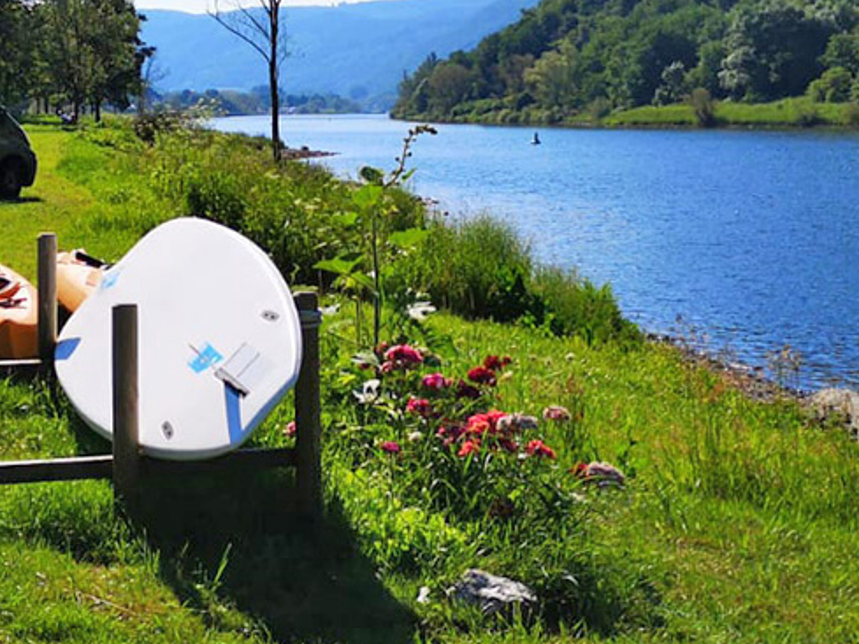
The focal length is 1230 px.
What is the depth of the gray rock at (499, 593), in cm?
529.7
